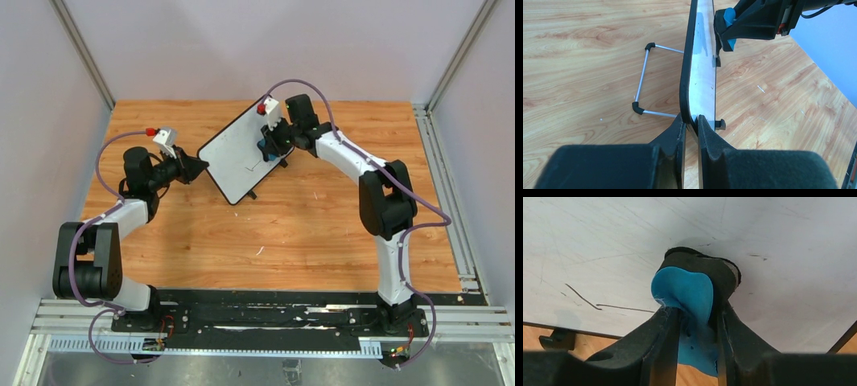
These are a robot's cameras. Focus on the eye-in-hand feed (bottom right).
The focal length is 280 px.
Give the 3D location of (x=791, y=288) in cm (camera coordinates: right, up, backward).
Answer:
(5.9, 0.2, -16.0)

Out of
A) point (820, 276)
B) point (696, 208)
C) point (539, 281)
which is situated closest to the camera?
point (696, 208)

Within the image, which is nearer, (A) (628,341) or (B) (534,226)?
(A) (628,341)

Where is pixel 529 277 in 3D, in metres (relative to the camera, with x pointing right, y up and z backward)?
(-0.107, 0.010, -0.197)

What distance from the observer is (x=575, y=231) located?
6.07 inches

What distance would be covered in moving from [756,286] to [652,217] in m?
0.071

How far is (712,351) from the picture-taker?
0.267 ft

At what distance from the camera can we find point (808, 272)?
0.481 ft

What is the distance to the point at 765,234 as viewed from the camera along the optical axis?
0.431ft

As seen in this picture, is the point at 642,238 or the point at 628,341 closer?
the point at 628,341

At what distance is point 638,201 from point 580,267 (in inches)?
2.70

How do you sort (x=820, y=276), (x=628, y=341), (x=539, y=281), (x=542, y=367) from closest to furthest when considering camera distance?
(x=542, y=367) → (x=628, y=341) → (x=820, y=276) → (x=539, y=281)

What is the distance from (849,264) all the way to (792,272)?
29 millimetres

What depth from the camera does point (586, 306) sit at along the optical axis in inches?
8.54

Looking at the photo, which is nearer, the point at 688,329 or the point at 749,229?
the point at 688,329

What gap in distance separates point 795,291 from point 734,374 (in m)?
0.140

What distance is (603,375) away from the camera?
0.113 ft

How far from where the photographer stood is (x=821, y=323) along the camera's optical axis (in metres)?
0.184

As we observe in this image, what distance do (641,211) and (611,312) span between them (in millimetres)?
104

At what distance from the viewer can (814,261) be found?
0.140m

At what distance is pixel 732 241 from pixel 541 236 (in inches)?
4.21

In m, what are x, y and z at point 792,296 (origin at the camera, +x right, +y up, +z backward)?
(0.061, -0.003, -0.166)

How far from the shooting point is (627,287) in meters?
0.187
